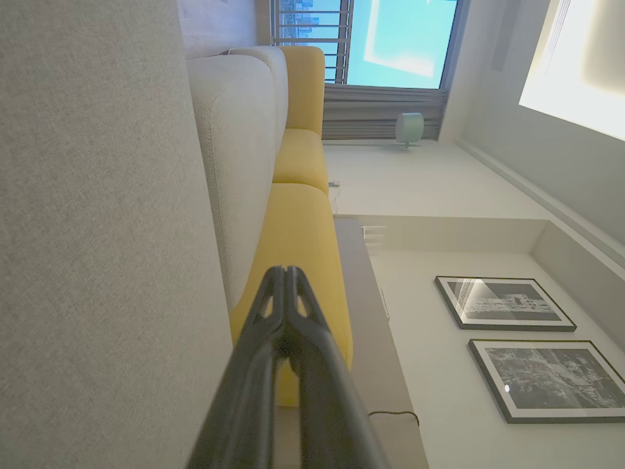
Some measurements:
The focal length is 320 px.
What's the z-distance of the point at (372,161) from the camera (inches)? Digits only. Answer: 123
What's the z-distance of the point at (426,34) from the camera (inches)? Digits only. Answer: 137
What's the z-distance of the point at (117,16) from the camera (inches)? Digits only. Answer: 8
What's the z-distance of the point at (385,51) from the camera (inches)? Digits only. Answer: 140
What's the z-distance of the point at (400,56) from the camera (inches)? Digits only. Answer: 141
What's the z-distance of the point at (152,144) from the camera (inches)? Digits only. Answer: 10
